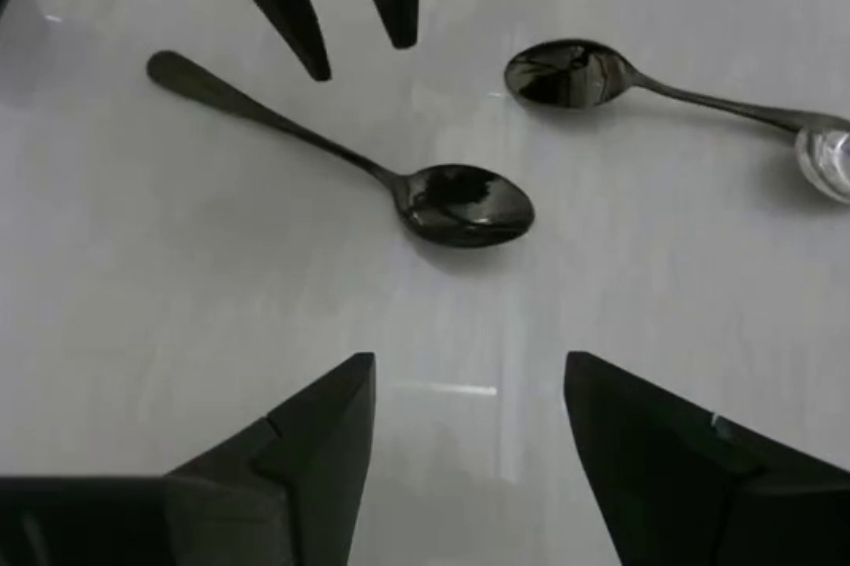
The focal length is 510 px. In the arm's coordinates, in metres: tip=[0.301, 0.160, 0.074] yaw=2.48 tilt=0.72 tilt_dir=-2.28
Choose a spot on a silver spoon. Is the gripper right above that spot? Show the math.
Silver spoon: at (838, 160)
Spot straight below the gripper: (442, 414)
Gap right in the image ~ 0.170 m
Gap up in the image ~ 0.106 m
Image right, in the arm's axes = (cos(yaw), sin(yaw)) = (cos(2.48), sin(2.48)) = (-0.789, 0.614)
Image up, in the arm's axes = (-sin(yaw), cos(yaw)) = (-0.614, -0.789)
Move = gap right * image right + gap up * image up = 0.170 * (-0.789, 0.614) + 0.106 * (-0.614, -0.789) = (-0.199, 0.021) m
Goal = tip + move = (0.301, 0.160) + (-0.199, 0.021) = (0.102, 0.181) m
Length of the move = sqrt((-0.199)**2 + 0.021**2) = 0.200 m
Lined up (within 0.02 m)? 0.200 >= 0.02, so no
